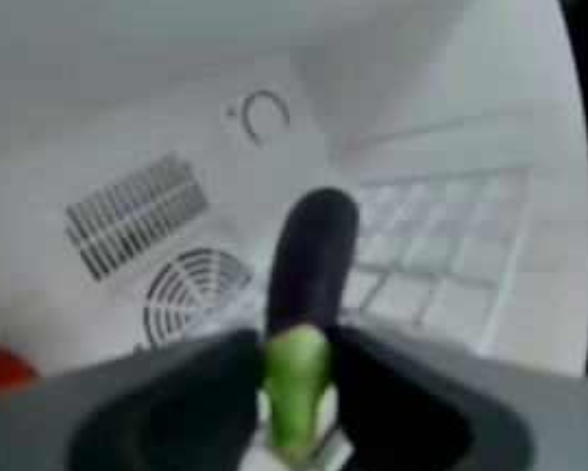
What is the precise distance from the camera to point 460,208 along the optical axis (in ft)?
0.648

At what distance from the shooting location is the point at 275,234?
0.255 metres

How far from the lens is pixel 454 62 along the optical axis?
7.08 inches

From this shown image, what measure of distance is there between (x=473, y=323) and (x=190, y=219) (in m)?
0.172

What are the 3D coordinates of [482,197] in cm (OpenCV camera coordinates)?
(12.2, -2.1, 19.6)

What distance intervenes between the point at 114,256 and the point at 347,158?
0.661ft

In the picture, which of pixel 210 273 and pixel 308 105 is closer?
pixel 210 273

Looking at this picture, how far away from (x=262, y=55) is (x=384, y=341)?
21.8 centimetres

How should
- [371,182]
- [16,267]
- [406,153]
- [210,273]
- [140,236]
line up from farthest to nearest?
[371,182] → [406,153] → [210,273] → [140,236] → [16,267]

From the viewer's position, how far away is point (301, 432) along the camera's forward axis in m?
0.109

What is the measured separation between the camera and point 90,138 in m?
0.166

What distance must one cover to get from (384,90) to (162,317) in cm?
21.9

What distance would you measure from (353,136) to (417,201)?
8.0 cm

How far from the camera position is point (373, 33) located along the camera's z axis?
0.657ft

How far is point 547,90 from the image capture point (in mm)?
156

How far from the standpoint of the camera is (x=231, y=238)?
0.230 meters

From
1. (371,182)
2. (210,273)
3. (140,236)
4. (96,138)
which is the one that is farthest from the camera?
(371,182)

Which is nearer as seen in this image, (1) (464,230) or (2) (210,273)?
(1) (464,230)

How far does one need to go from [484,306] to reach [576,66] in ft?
0.521

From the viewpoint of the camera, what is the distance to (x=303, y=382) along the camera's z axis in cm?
10.9

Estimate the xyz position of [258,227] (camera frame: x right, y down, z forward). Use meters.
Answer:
(-0.027, -0.005, 0.246)

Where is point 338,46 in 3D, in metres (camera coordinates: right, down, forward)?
(0.035, -0.144, 0.224)

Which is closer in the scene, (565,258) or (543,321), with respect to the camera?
(565,258)
